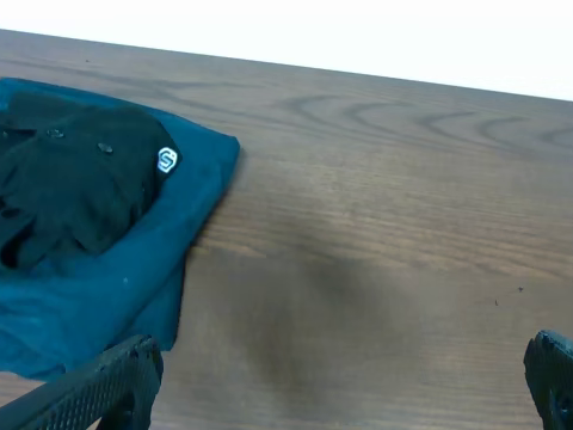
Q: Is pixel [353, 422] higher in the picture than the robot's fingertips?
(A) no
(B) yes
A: (A)
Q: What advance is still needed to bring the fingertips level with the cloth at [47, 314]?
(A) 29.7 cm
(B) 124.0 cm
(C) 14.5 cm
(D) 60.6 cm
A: (C)
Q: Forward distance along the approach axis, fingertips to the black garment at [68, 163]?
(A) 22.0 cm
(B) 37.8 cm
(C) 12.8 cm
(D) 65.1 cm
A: (A)
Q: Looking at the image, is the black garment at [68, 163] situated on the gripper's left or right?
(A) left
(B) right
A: (A)
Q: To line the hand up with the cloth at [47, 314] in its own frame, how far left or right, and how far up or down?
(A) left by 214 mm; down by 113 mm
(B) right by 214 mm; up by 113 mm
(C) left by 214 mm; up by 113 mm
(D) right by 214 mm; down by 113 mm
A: (A)
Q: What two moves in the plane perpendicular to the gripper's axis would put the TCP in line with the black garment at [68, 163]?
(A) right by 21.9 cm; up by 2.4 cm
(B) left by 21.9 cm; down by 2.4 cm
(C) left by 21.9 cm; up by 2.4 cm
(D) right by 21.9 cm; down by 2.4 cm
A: (B)
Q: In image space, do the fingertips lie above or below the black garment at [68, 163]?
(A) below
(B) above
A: (A)
